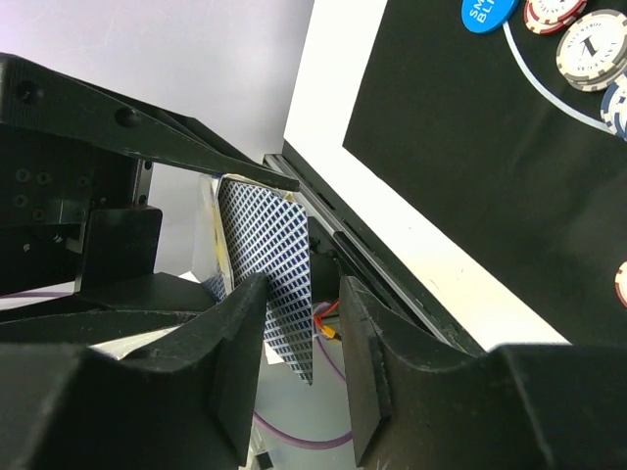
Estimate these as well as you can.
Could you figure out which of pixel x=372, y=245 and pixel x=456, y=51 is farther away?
pixel x=372, y=245

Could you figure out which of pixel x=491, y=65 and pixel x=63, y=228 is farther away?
pixel x=491, y=65

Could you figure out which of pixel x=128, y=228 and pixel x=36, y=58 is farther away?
pixel x=36, y=58

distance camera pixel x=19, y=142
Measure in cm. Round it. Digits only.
14

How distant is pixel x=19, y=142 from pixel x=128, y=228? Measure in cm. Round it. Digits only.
7

